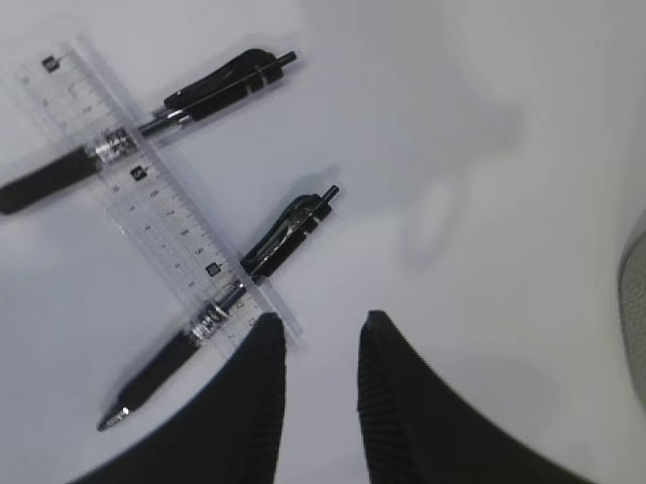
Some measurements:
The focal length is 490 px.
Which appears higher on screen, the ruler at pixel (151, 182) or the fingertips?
The ruler at pixel (151, 182).
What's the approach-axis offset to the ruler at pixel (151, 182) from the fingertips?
3.5 in.
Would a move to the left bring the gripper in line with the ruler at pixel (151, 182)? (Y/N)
Y.
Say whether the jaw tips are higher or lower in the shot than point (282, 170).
Lower.
